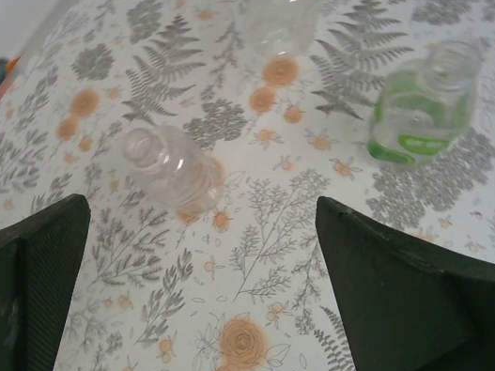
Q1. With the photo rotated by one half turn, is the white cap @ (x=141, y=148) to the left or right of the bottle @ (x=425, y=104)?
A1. right

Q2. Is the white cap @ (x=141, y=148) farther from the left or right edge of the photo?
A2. right

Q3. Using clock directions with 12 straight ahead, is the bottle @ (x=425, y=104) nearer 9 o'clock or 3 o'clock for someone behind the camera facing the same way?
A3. 3 o'clock

